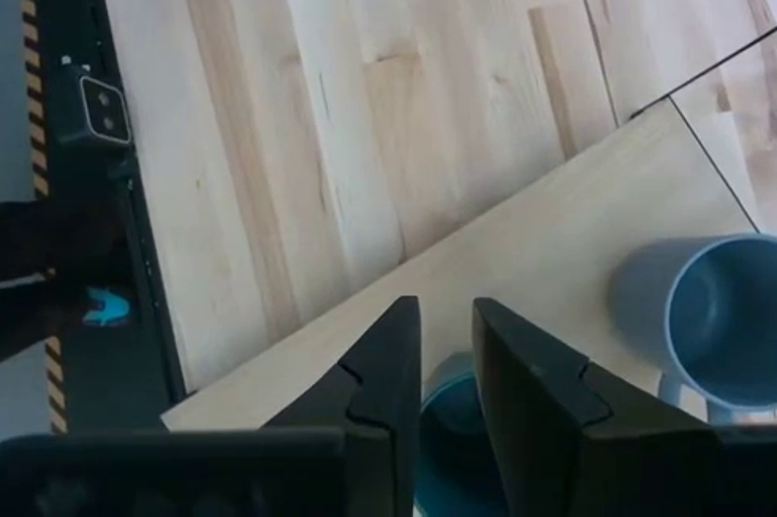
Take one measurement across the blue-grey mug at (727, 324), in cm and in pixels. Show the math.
True span ~ 8.6 cm
Edges: (705, 238), (750, 412)
Span in the image = sqrt((750 - 705)**2 + (412 - 238)**2) = 180 px
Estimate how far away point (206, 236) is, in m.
0.393
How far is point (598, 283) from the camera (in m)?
0.340
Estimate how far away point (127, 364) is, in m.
1.187
